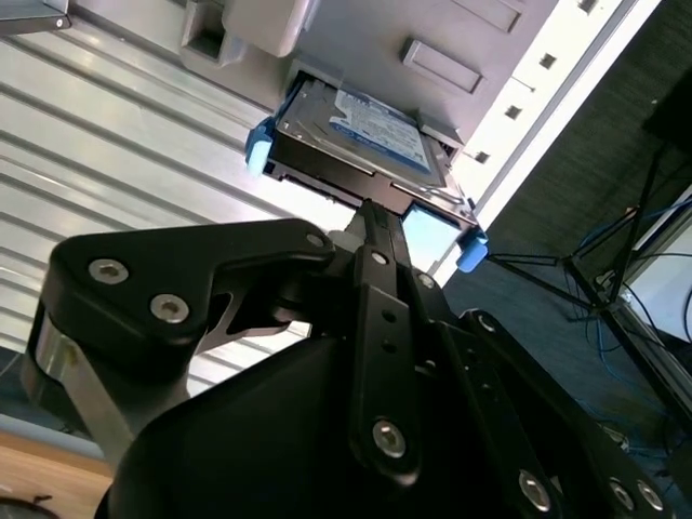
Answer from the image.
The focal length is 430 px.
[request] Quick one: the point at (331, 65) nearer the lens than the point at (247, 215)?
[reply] Yes
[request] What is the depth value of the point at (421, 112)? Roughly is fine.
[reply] Approximately 12 inches
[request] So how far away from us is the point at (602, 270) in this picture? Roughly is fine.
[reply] Approximately 51 inches
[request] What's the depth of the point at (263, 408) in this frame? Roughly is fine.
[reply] Approximately 3 inches
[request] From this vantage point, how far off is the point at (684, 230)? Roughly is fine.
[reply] Approximately 43 inches
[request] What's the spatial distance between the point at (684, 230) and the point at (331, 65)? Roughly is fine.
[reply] Approximately 47 inches
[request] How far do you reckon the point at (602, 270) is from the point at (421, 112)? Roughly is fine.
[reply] Approximately 49 inches
